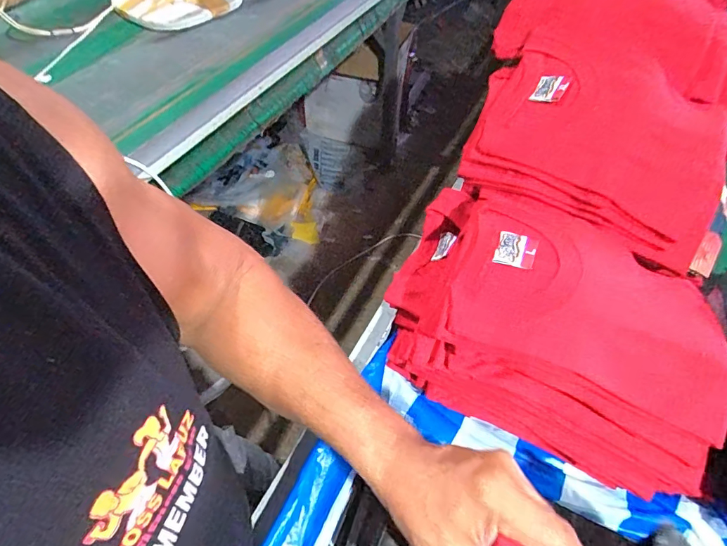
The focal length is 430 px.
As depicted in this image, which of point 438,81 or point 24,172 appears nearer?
point 24,172

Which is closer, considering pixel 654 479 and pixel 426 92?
pixel 654 479

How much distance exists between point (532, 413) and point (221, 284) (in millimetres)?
325

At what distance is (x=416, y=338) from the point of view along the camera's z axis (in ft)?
1.590

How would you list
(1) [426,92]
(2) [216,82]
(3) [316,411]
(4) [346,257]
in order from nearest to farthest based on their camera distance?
(3) [316,411]
(2) [216,82]
(4) [346,257]
(1) [426,92]

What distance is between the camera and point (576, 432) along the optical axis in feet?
1.412

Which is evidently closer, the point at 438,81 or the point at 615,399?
the point at 615,399

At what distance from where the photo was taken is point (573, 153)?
1.636 ft

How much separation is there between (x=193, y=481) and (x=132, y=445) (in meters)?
0.072

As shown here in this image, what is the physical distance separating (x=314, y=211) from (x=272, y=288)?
1.532m

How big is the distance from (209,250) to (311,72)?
3.104 feet

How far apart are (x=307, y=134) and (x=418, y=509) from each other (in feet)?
6.613

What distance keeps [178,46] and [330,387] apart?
1.019 metres

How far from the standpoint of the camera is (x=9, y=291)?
166 millimetres

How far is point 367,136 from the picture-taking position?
2.041 metres

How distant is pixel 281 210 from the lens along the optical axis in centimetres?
175.6

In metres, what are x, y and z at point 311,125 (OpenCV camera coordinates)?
(-0.252, -0.717, 2.050)

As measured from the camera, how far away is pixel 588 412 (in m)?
0.418

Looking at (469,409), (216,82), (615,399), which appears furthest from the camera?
(216,82)

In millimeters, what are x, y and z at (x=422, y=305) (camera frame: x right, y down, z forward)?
(72, 39, 528)

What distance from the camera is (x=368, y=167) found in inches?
81.24

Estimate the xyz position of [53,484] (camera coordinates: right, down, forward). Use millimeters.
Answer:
(-128, 87, 177)

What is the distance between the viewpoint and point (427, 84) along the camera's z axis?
2.447 meters
